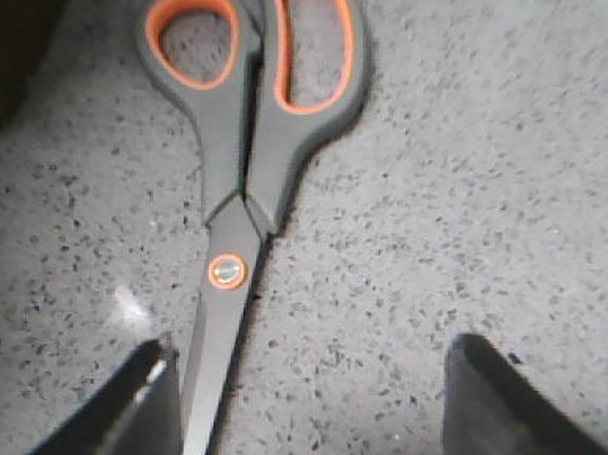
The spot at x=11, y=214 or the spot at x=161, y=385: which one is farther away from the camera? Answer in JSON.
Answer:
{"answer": "spot at x=11, y=214"}
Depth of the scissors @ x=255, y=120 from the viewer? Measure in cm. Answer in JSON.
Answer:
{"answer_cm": 24.4}
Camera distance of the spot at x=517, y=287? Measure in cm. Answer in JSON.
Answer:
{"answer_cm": 22.2}
